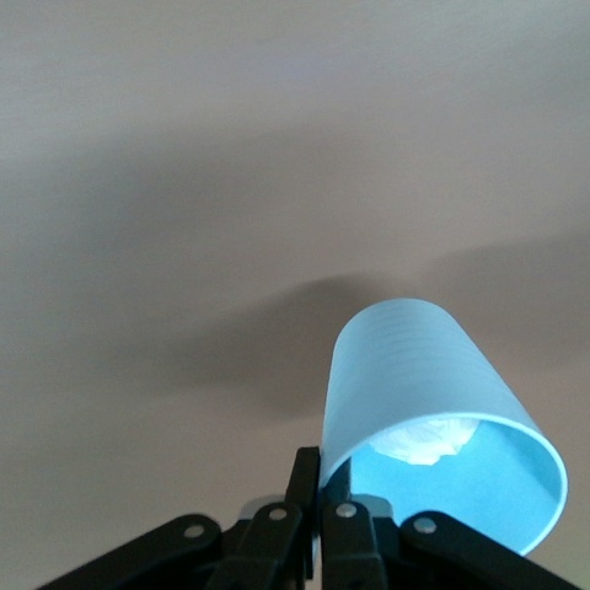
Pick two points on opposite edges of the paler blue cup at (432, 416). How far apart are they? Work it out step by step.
True span ≈ 7.2 cm
Edges: (328, 391), (554, 447)
Span in the image = √((554 - 328)² + (447 - 391)²) = 233 px
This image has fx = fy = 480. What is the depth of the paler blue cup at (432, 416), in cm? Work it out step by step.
Depth = focal length · true span / span in the image = 480 · 7.2 / 233 = 14.8 cm
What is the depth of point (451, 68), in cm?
21.5
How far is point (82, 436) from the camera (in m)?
0.292
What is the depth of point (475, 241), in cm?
25.1
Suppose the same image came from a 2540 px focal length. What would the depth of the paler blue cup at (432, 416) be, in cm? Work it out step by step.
Depth = focal length · true span / span in the image = 2540 · 7.2 / 233 = 78.5 cm
